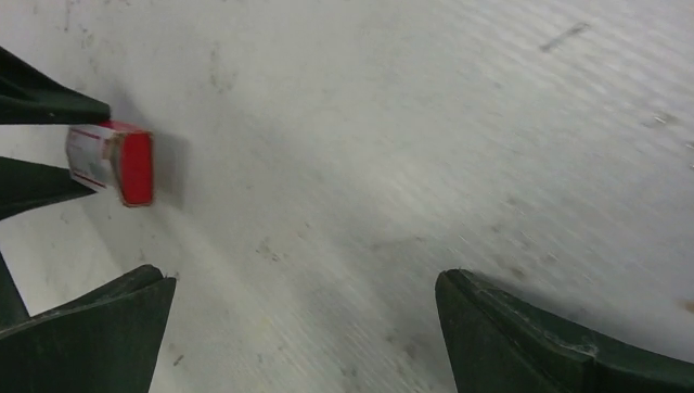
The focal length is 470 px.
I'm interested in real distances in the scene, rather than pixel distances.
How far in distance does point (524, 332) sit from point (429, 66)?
0.307 ft

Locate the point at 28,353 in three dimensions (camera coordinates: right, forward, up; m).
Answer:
(-0.054, 0.074, -0.027)

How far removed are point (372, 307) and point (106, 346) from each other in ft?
0.320

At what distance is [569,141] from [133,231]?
23.9 centimetres

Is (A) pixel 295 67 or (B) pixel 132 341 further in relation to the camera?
(A) pixel 295 67

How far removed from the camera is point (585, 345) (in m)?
0.086

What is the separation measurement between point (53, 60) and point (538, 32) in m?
0.338

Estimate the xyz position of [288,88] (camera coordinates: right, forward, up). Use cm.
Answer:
(-2.4, 19.4, 4.4)

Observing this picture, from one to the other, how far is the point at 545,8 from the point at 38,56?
1.217 ft

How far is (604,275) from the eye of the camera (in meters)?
0.128

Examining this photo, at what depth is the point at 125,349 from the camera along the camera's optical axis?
0.357 feet

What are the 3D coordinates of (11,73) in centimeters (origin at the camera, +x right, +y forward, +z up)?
(-17.0, 22.8, 6.3)

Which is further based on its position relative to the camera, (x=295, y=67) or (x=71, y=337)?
(x=295, y=67)

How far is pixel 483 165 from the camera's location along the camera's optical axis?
0.483ft

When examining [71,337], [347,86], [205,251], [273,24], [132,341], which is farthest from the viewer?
[205,251]

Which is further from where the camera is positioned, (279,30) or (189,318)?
(189,318)

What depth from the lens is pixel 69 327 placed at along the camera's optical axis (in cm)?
8.7

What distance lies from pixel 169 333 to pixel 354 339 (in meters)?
0.132

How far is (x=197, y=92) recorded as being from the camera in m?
0.231

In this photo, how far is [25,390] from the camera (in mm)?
69

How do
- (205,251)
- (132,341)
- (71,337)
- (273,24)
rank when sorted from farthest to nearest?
(205,251), (273,24), (132,341), (71,337)

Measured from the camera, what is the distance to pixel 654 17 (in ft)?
0.397

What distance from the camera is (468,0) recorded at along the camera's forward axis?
14.8cm
